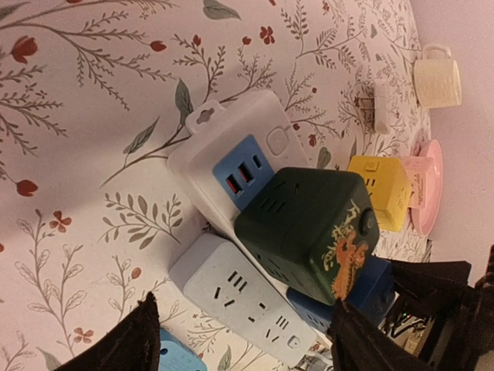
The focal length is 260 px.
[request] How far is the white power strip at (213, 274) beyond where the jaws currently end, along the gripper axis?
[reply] 4.8cm
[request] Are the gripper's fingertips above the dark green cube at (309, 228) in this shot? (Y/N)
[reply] N
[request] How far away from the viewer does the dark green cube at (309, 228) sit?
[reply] 11.2cm
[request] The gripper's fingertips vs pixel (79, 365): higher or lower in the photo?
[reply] higher
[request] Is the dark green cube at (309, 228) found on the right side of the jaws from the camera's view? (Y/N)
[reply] Y
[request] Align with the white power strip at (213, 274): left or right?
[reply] left
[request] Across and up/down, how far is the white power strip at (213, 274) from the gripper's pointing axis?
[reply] 1.9cm to the left / 2.6cm down
